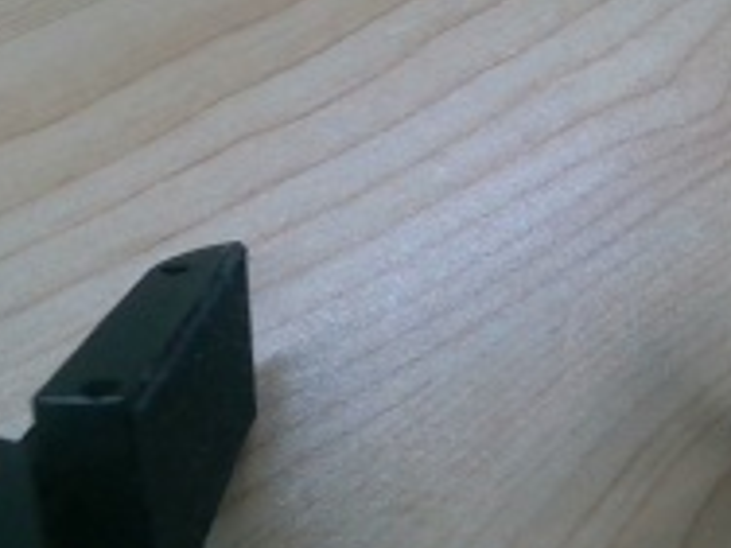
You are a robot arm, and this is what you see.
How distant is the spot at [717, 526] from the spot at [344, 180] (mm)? 68 mm.
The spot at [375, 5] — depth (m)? 0.140 m.
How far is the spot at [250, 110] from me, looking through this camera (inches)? 5.1 in.
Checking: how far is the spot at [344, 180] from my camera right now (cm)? 12.4 cm.
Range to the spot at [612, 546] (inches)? 3.9 in.
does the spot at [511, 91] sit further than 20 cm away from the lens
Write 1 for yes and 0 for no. 0
